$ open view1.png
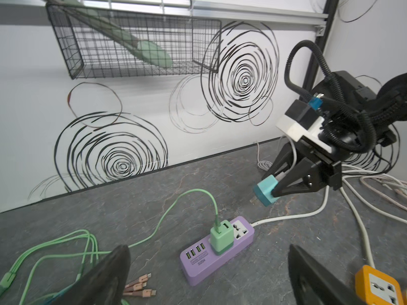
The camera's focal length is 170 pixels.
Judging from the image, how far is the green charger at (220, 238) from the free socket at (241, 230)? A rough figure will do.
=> Approximately 0.08 meters
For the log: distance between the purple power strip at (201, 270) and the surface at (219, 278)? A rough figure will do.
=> Approximately 0.04 meters
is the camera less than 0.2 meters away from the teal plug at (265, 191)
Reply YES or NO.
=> NO
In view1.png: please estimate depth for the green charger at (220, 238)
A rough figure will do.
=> Approximately 0.30 meters
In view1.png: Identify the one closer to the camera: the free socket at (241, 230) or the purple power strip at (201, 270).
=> The purple power strip
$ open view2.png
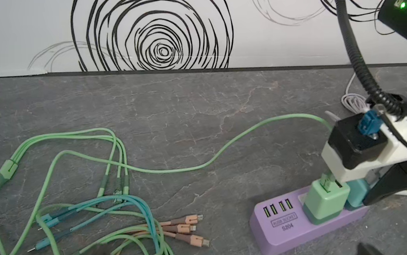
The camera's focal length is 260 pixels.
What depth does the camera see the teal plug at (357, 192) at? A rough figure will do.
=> Approximately 0.29 meters
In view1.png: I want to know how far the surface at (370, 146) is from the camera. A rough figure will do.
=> Approximately 0.21 meters
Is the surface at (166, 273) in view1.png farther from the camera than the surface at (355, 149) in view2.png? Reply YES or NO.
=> YES
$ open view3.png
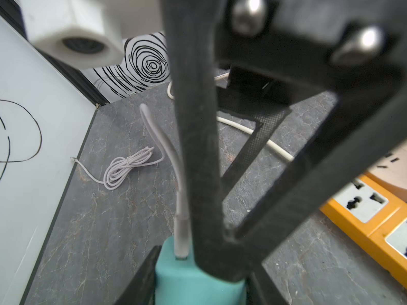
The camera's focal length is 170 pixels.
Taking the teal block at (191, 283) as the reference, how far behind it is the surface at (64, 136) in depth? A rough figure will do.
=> Approximately 0.37 meters
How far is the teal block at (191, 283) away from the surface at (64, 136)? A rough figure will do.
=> Approximately 0.52 meters
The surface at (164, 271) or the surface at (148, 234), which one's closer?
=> The surface at (164, 271)
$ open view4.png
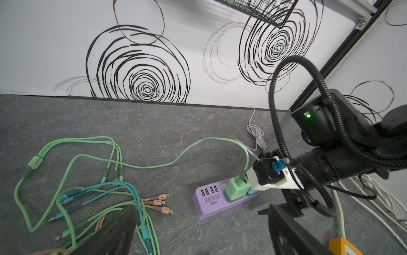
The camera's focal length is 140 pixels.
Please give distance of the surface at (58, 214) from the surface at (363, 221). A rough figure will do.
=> Approximately 0.71 meters
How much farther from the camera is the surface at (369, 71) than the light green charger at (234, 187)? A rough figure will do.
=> Approximately 0.28 meters
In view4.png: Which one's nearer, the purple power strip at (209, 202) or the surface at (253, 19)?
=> The purple power strip at (209, 202)
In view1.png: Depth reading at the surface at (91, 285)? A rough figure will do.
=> Approximately 0.07 meters
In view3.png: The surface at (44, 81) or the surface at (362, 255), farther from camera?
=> The surface at (44, 81)
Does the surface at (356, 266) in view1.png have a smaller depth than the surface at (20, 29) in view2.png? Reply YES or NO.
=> YES
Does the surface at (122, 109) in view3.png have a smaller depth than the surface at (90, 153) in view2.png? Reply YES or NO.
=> NO
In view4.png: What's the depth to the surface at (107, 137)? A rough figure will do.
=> Approximately 0.34 meters
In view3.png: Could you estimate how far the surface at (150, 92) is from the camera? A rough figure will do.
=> Approximately 0.46 meters
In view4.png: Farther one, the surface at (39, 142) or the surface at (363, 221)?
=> The surface at (363, 221)
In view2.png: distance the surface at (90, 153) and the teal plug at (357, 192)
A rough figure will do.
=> Approximately 0.35 meters
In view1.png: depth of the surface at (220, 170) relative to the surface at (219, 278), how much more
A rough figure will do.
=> Approximately 0.27 meters
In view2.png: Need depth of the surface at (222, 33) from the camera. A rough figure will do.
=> Approximately 0.56 meters
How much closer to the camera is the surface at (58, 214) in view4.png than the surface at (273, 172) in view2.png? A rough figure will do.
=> 0.17 meters
